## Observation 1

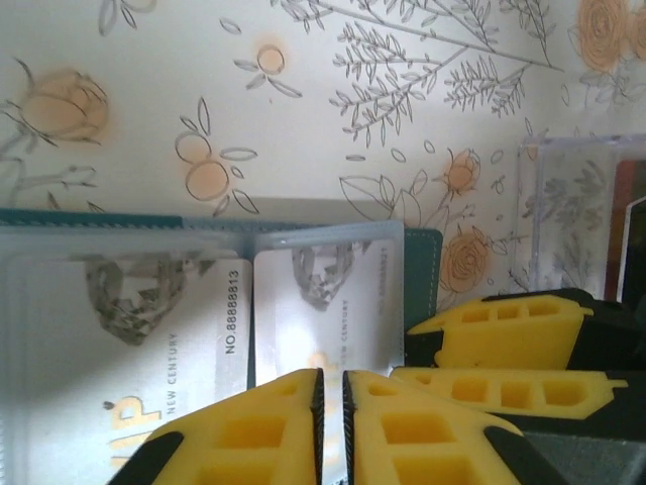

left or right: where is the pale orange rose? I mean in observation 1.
Right

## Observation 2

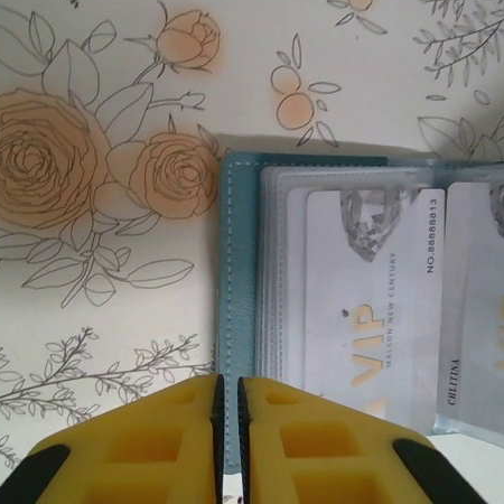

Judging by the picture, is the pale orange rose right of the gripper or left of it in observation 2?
Left

